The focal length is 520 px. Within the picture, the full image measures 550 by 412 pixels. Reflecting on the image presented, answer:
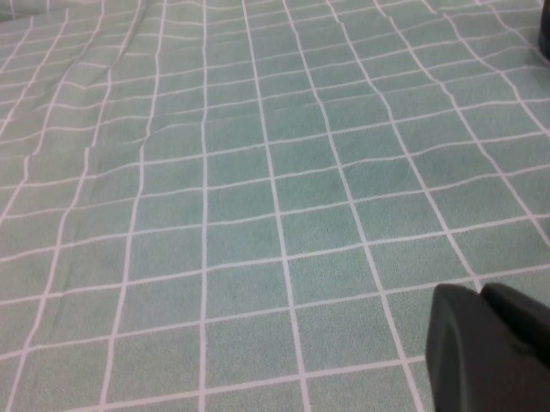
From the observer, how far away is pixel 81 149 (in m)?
0.425

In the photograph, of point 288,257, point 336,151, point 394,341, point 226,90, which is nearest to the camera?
point 394,341

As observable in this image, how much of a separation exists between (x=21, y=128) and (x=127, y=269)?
0.759 ft

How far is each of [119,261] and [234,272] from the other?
0.074 metres

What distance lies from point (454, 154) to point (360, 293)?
13.2cm

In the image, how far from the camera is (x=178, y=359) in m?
0.262

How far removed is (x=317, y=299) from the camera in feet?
0.907

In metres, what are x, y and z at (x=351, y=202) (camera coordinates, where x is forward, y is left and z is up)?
(0.329, -0.050, 0.006)

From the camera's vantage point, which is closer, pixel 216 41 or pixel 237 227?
pixel 237 227

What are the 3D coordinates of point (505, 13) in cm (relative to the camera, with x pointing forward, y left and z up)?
(50.3, -22.5, 19.3)

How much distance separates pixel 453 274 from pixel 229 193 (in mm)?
154

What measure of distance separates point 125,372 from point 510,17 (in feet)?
1.514

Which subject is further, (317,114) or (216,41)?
(216,41)

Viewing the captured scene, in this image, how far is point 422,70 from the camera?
44.0 cm

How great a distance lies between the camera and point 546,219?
0.294 metres

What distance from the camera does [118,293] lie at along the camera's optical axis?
0.300 meters

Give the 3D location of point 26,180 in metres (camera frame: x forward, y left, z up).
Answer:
(0.400, 0.188, 0.025)

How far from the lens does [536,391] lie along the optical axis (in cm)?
6.7

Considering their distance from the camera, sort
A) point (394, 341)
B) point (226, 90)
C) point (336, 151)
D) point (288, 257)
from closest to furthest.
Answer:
point (394, 341), point (288, 257), point (336, 151), point (226, 90)

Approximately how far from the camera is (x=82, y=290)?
12.05 inches

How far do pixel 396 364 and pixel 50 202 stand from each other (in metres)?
0.266

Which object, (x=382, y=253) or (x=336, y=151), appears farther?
(x=336, y=151)

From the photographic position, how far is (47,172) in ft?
1.331
